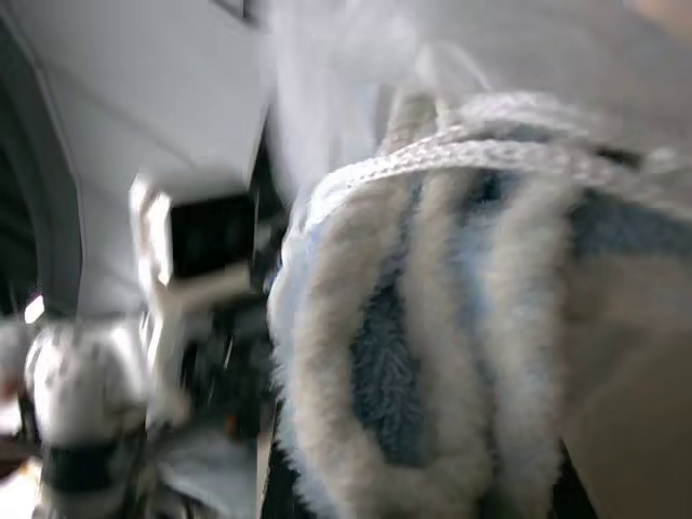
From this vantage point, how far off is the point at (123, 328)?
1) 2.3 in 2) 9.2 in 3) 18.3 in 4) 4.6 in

2

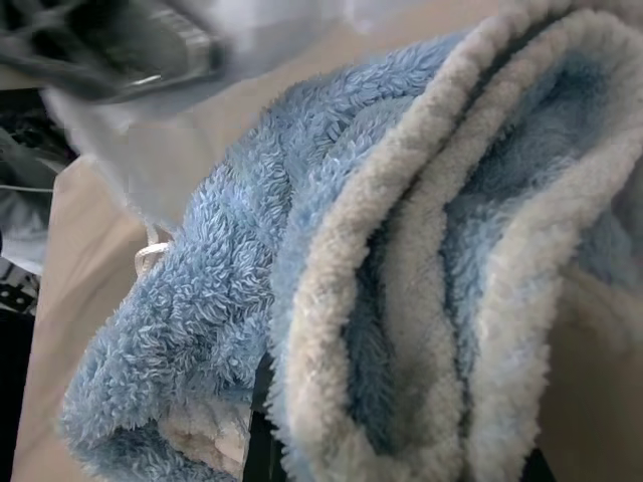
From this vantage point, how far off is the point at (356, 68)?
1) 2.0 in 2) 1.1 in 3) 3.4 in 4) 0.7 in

3

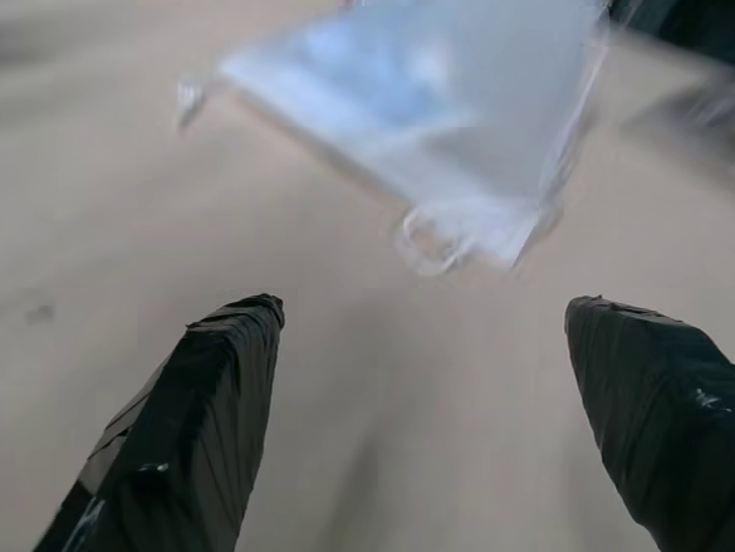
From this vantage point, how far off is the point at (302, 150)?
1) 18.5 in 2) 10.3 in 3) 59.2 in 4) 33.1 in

2

